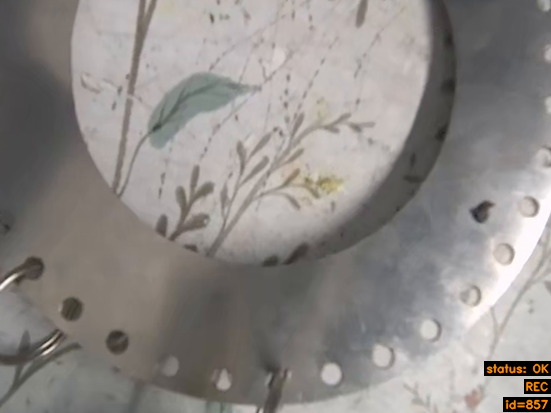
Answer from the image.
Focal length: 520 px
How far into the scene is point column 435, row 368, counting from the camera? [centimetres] 12.8 cm
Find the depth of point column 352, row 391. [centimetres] 12.2 cm
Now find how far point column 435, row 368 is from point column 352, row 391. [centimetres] 2.2 cm
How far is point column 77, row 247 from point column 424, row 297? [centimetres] 8.1 cm
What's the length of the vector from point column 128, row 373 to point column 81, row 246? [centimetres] 3.0 cm
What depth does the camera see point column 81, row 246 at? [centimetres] 11.7 cm
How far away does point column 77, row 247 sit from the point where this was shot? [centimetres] 11.6 cm
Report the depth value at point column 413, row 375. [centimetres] 12.8 cm
